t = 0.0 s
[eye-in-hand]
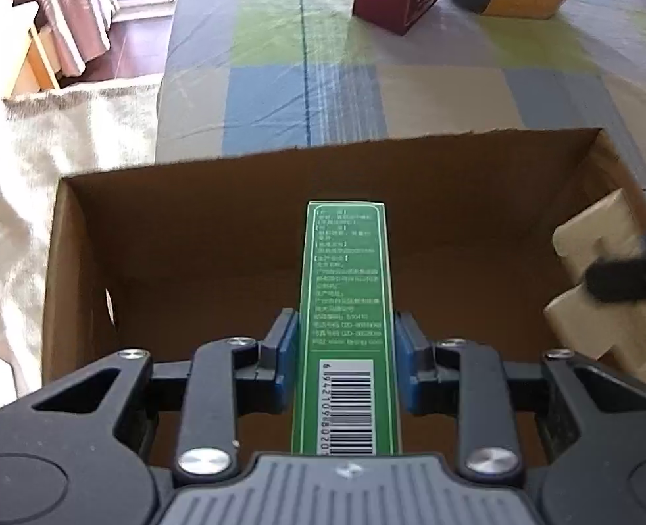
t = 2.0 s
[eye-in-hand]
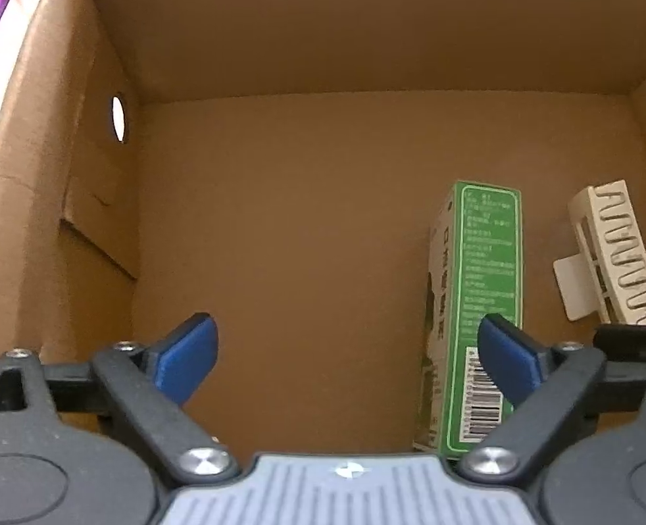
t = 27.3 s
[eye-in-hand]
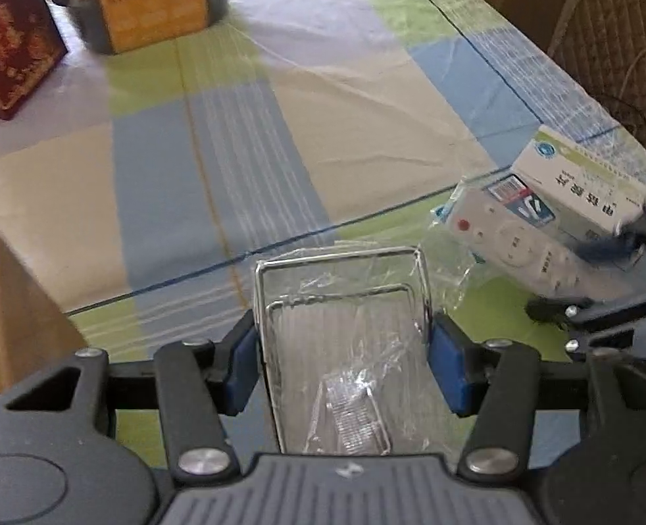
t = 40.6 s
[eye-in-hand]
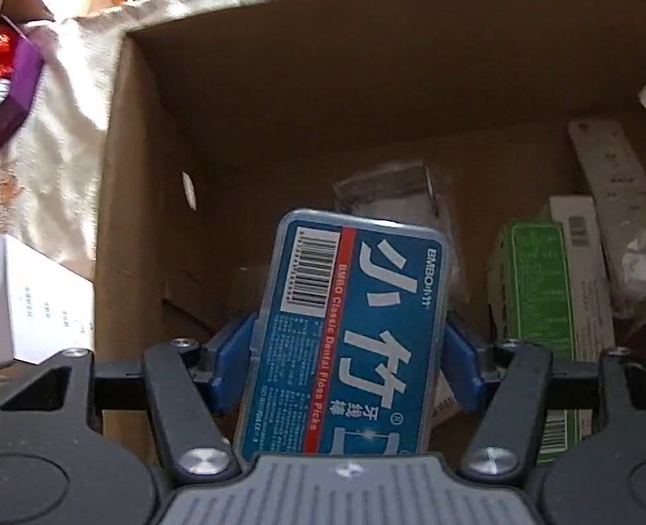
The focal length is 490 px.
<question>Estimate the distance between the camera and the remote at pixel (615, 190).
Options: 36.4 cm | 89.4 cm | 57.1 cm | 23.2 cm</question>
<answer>23.2 cm</answer>
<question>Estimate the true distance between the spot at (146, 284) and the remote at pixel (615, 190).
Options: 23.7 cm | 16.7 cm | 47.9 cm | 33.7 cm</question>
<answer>23.7 cm</answer>
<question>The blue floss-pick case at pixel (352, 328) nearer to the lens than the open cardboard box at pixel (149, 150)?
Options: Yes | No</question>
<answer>Yes</answer>
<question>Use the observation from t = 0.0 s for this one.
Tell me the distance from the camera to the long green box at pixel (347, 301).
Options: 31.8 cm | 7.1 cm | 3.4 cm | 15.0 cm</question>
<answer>15.0 cm</answer>
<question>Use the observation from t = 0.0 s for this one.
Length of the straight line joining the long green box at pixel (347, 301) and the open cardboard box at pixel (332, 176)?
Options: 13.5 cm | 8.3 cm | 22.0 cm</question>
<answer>13.5 cm</answer>
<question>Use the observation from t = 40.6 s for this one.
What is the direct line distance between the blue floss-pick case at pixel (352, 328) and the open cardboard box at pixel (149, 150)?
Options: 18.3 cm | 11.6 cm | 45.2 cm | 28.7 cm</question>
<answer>11.6 cm</answer>
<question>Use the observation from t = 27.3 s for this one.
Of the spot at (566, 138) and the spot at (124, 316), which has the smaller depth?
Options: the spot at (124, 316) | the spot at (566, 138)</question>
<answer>the spot at (124, 316)</answer>
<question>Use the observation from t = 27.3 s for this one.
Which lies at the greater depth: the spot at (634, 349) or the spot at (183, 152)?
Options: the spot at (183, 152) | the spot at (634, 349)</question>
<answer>the spot at (183, 152)</answer>
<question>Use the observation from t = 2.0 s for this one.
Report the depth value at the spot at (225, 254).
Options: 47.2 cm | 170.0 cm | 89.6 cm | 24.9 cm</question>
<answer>24.9 cm</answer>
